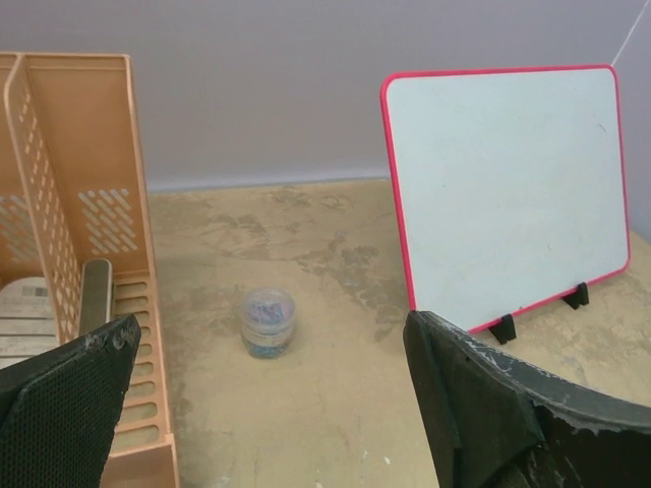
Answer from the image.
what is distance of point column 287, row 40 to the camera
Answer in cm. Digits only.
62.0
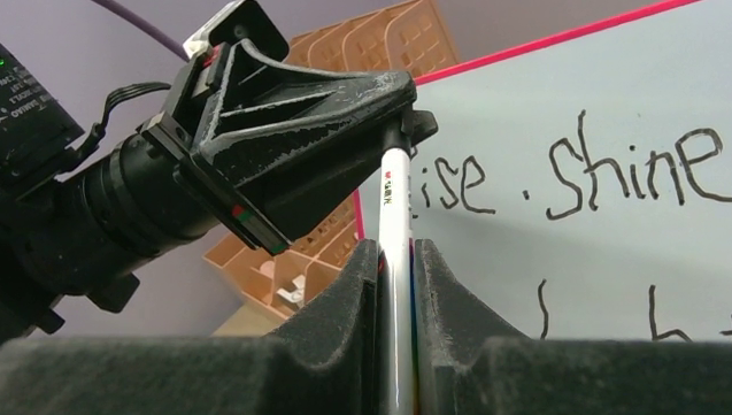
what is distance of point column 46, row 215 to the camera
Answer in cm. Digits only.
23.6
